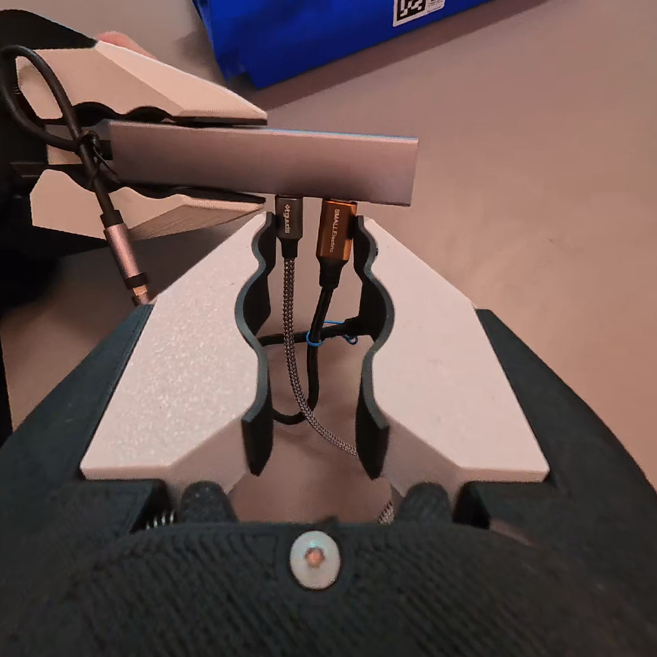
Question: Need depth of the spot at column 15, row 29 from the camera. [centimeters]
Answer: 14.1 cm

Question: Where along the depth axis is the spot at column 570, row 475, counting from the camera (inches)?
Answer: 2.7 in

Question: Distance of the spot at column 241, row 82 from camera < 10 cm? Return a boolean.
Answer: False

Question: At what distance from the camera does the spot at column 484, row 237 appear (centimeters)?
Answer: 27.4 cm

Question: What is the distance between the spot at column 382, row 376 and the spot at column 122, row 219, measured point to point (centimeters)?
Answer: 12.5 cm

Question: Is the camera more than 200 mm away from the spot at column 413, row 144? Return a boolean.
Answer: False

